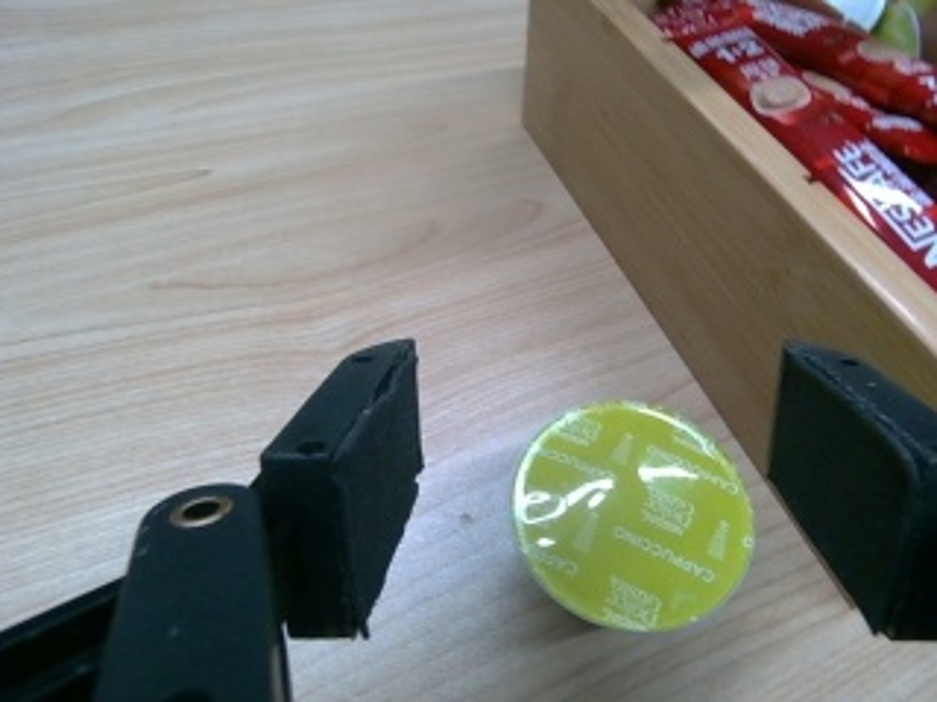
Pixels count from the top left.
Prompt: Does the capsule at (633, 516) have a width larger than 4 centimetres?
[A] Yes
[B] No
Response: A

Prompt: If you measured straight from the red sachets at (926, 162) to the capsule at (633, 516) with a ruler, what would you get?
[A] 41.9 centimetres
[B] 21.7 centimetres
[C] 11.2 centimetres
[D] 5.8 centimetres
Response: C

